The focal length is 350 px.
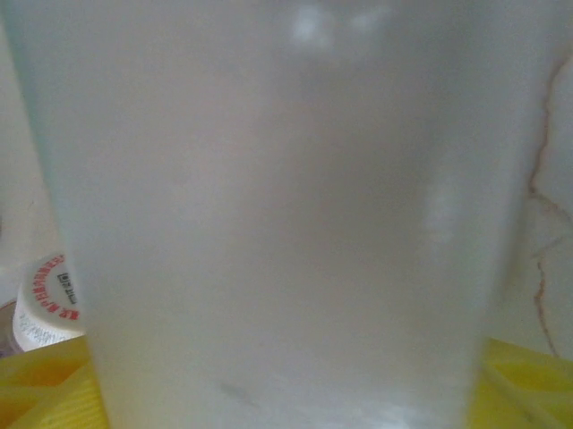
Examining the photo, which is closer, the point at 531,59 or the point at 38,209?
the point at 531,59

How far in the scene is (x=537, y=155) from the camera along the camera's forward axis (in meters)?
0.07

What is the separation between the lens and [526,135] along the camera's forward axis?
68mm

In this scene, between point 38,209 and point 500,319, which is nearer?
point 500,319

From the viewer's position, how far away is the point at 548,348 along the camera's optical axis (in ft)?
0.25

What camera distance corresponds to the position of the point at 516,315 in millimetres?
78

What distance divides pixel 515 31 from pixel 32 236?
183mm

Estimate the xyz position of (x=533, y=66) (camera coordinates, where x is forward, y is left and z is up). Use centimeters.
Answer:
(6.3, -4.5, 2.7)

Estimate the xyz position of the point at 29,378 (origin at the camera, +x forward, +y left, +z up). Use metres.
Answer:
(0.066, 0.049, -0.031)

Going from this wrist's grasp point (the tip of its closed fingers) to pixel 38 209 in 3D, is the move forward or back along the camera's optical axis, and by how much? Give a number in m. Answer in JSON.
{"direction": "forward", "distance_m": 0.051}

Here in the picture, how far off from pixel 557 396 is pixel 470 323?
0.080 ft

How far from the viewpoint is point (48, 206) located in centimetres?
14.1

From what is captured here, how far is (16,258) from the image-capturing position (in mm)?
167

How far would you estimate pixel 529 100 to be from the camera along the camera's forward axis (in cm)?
6.5

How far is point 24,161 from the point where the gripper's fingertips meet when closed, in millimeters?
126

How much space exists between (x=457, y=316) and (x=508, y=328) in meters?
0.01

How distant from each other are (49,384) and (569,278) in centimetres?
10.7

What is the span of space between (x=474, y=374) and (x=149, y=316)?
0.06 meters

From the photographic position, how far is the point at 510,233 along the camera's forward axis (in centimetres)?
7.5

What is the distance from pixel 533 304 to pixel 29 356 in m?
0.11

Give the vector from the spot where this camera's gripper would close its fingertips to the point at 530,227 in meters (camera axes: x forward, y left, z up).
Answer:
(-0.023, -0.049, 0.031)

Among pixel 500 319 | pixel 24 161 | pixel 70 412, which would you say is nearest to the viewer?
pixel 70 412

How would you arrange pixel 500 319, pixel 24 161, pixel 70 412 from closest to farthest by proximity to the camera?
pixel 70 412
pixel 500 319
pixel 24 161

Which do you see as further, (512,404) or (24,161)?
(24,161)

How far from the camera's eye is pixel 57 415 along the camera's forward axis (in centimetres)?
5.5

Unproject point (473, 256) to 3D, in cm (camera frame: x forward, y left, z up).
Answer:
(8.2, -4.4, -1.0)

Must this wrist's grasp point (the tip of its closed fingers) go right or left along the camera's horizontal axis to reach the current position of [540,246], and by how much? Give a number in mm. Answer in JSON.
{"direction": "right", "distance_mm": 51}
